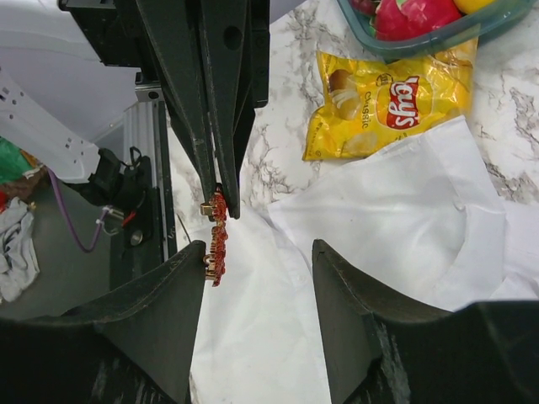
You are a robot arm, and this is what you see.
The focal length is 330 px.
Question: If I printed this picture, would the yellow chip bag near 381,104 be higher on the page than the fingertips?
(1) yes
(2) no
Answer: 1

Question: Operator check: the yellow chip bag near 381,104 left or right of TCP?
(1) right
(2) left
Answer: 1

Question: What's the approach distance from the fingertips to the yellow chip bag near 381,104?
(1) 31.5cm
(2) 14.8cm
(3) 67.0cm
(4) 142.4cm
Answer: 1

